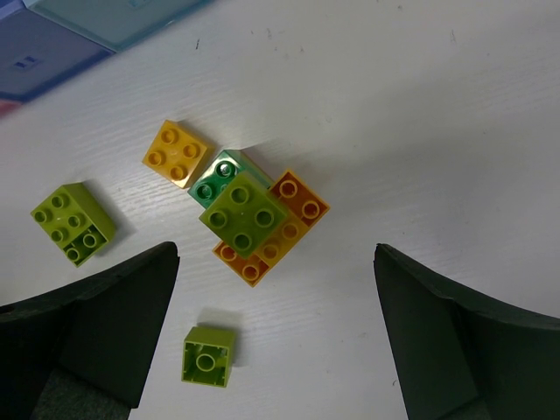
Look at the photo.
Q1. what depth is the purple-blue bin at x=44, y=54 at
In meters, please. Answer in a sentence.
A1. That's 0.191 metres.

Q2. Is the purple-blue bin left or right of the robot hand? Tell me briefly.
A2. Left for the purple-blue bin.

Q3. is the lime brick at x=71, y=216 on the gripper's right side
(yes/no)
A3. no

